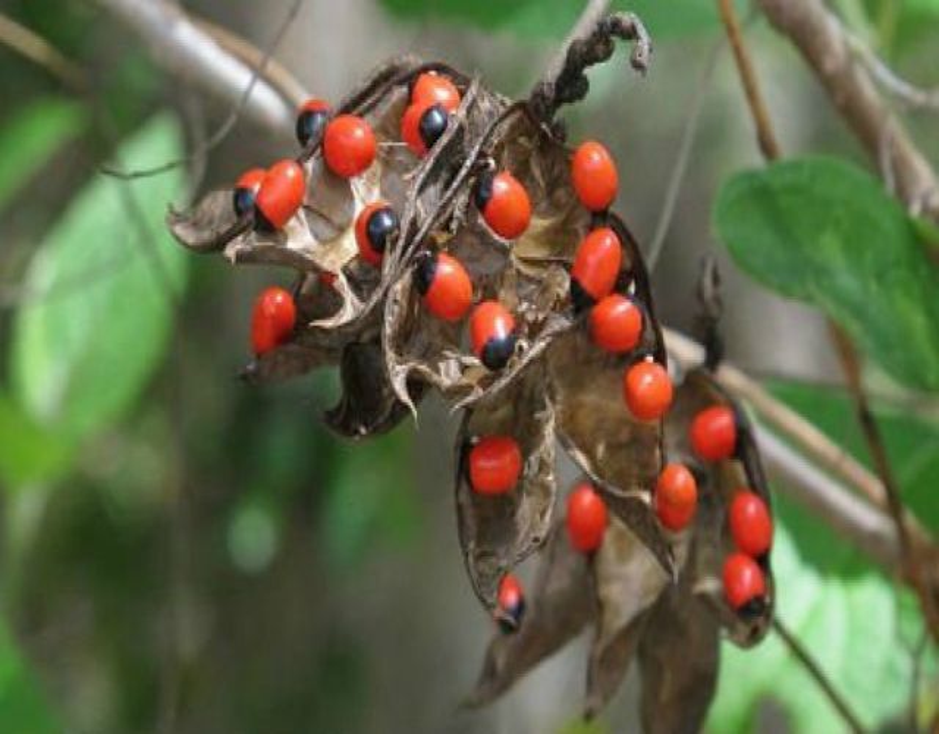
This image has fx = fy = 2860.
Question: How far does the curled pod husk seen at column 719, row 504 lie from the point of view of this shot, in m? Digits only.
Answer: 0.249

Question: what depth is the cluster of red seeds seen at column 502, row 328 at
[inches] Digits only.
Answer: 8.2

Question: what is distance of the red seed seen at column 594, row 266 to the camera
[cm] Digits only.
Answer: 21.2

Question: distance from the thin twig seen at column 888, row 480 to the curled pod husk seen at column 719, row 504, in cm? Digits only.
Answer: 3.7

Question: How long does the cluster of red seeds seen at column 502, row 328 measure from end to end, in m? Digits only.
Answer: 0.049

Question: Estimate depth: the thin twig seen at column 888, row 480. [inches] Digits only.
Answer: 11.0

